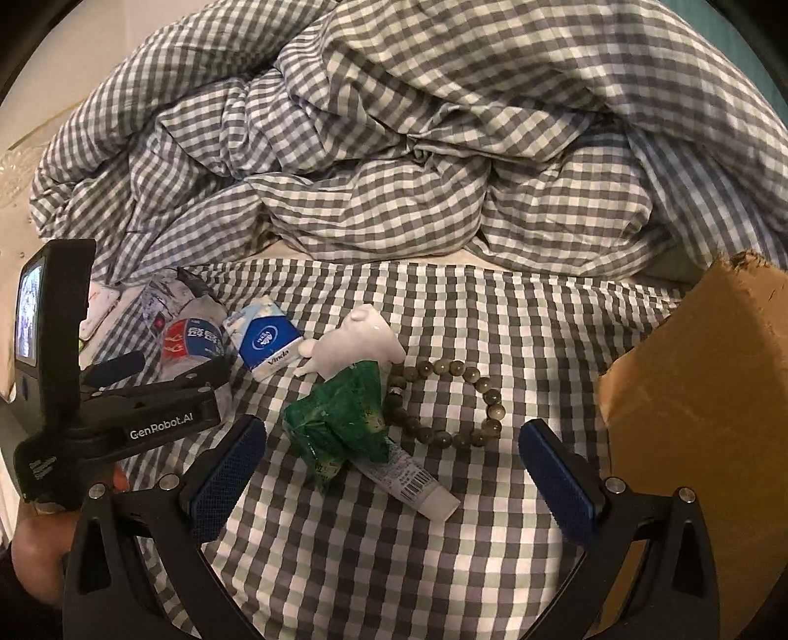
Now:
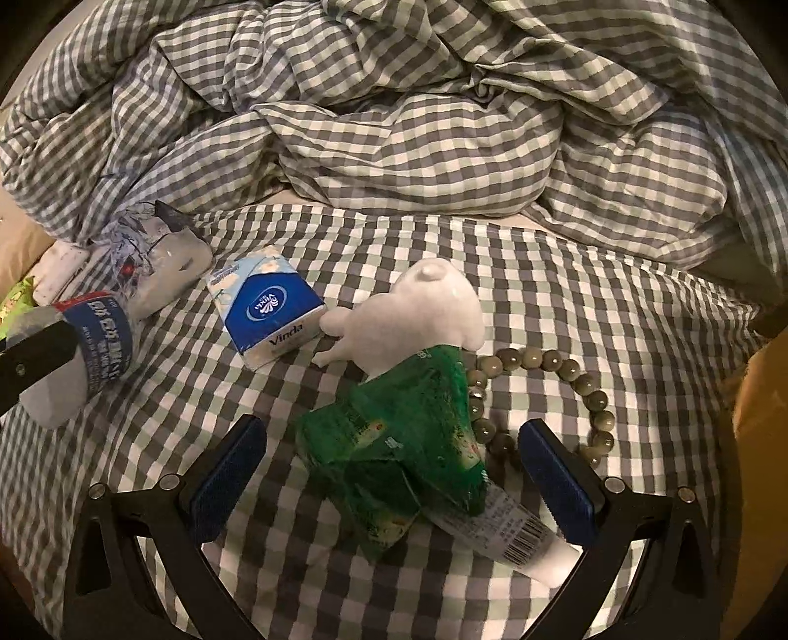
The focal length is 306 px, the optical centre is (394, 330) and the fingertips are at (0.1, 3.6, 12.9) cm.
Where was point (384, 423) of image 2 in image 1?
[325, 405]
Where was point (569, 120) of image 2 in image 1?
[494, 165]
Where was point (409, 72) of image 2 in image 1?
[359, 146]
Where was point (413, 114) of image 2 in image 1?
[366, 181]
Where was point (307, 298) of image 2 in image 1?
[290, 333]
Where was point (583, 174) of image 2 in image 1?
[510, 210]
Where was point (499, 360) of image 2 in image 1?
[415, 369]
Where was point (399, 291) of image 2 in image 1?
[342, 327]
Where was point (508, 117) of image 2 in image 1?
[438, 175]
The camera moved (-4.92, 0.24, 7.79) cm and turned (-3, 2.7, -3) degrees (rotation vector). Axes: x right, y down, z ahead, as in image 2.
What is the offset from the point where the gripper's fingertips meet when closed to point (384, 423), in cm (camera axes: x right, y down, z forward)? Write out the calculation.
Match in image 1: (325, 405)
Lens distortion: too large to triangulate
Estimated depth ≈ 10.2 cm
Right of the camera = (x - centre x) × depth / focal length = (384 - 394) × 10.2 / 306 = -0.3 cm
Down from the camera = (y - centre y) × depth / focal length = (423 - 330) × 10.2 / 306 = 3.1 cm
Offset = (right, down, depth) - fingertips = (-0.3, 3.1, 10.2) - (0.1, 3.6, 12.9) = (-0.4, -0.5, -2.7) cm
Between the fingers? maybe
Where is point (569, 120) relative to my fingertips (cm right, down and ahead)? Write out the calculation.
Match in image 1: (494, 165)
Lens distortion: too large to triangulate
Estimated depth ≈ 17.4 cm
Right of the camera ≈ 14.3 cm
Down from the camera ≈ -17.2 cm
Offset = (right, down, depth) - fingertips = (14.3, -17.2, 17.4) - (0.1, 3.6, 12.9) = (14.2, -20.8, 4.5) cm
Between the fingers? no
